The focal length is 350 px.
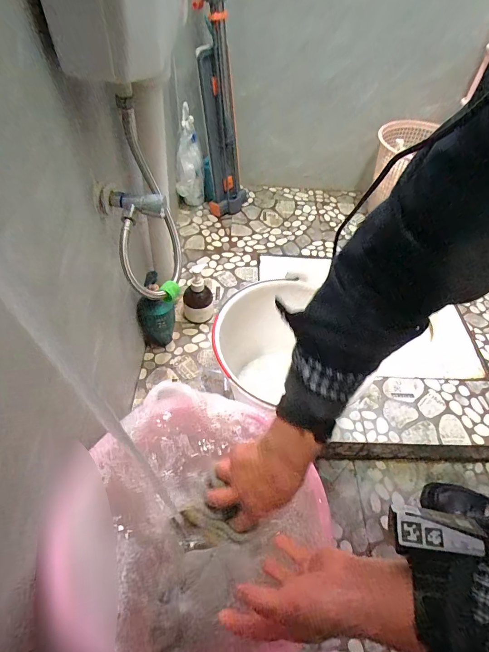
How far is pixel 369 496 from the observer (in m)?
0.725

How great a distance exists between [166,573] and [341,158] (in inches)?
50.07

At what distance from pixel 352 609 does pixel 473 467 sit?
66.3 centimetres

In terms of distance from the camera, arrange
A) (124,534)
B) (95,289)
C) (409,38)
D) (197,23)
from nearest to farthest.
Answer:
(124,534), (95,289), (197,23), (409,38)

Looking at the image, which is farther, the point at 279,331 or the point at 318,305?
the point at 279,331

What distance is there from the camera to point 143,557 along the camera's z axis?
1.343ft

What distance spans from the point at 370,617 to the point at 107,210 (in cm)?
55.9

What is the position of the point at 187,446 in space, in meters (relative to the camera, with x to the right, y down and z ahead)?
(-0.080, 0.170, 0.489)

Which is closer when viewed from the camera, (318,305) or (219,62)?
(318,305)

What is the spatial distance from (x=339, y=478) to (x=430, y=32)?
1.185m

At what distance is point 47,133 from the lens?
43.1 cm

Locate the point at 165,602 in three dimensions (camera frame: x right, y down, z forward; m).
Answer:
(-0.085, 0.298, 0.374)

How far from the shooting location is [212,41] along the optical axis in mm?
864

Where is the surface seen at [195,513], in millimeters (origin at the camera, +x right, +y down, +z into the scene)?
(-63, 241, 447)

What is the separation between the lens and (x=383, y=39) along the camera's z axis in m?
0.965

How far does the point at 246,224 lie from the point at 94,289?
0.654 meters

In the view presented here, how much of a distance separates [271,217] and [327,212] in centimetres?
21.0

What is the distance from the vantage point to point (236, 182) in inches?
46.90

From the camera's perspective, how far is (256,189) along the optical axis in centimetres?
125.3

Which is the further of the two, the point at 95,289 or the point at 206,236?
the point at 206,236

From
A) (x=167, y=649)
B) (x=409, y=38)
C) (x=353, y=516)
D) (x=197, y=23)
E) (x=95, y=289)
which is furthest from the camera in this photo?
(x=409, y=38)

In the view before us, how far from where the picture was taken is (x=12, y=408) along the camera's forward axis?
551 millimetres

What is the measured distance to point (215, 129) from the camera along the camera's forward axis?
3.438 feet
